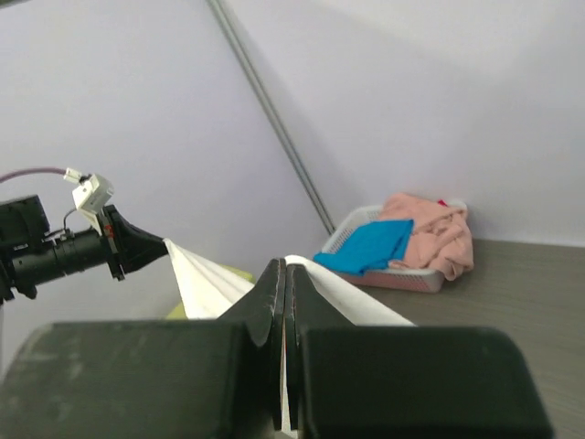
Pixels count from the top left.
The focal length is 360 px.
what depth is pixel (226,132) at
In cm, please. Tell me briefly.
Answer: The distance between the lens and pixel (226,132) is 102.8 centimetres.
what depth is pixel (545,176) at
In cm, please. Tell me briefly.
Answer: The distance between the lens and pixel (545,176) is 72.6 centimetres.
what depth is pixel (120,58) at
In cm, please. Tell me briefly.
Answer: The distance between the lens and pixel (120,58) is 84.1 centimetres.
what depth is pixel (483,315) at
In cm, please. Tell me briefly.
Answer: The distance between the lens and pixel (483,315) is 72.7 centimetres.
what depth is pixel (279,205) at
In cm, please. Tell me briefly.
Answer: The distance between the lens and pixel (279,205) is 116.2 centimetres.
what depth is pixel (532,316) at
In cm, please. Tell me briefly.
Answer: The distance between the lens and pixel (532,316) is 67.7 centimetres.
